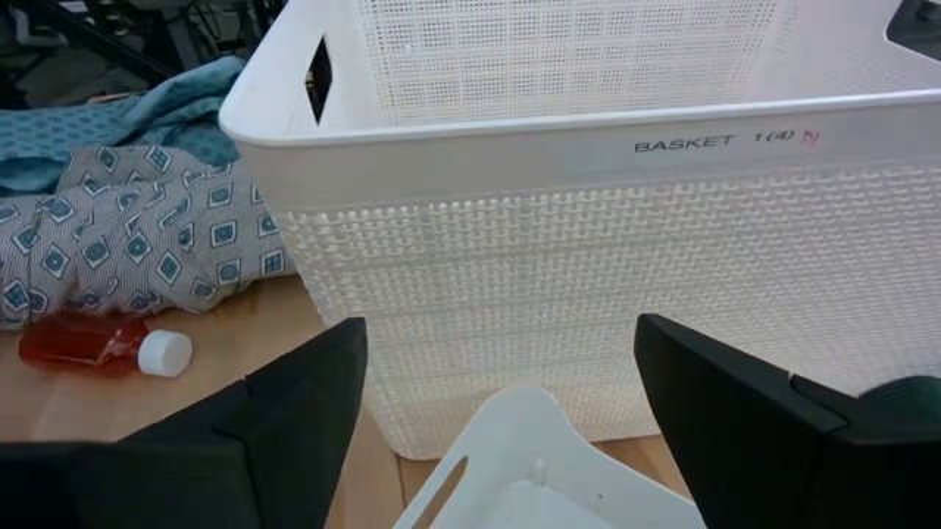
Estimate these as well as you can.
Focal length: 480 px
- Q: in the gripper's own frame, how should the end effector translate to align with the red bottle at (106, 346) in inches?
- Left: 10.1 inches, down: 4.3 inches.
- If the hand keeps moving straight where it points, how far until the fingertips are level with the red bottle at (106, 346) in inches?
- 7.3 inches.
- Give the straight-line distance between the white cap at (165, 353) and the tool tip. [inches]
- 11.7 inches.
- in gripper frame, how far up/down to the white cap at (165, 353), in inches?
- Down: 4.3 inches.
